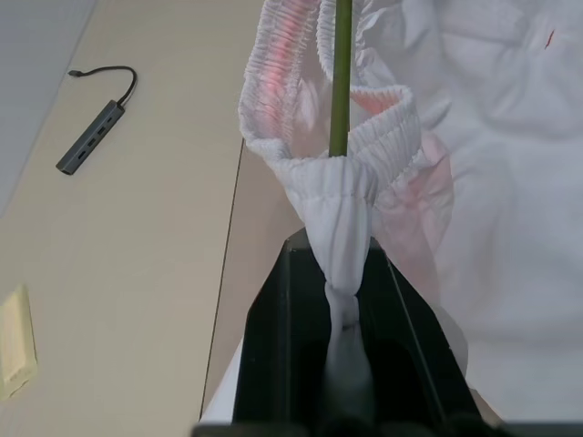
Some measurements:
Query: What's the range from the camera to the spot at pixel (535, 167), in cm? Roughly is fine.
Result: About 21cm
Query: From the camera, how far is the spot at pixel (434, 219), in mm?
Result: About 215mm
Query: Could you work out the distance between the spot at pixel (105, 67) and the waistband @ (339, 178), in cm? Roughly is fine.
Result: About 61cm
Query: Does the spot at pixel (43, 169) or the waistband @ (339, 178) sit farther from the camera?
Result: The spot at pixel (43, 169)
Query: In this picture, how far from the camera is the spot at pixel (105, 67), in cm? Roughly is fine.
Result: About 55cm
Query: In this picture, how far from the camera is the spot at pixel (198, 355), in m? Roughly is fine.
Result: About 0.28m
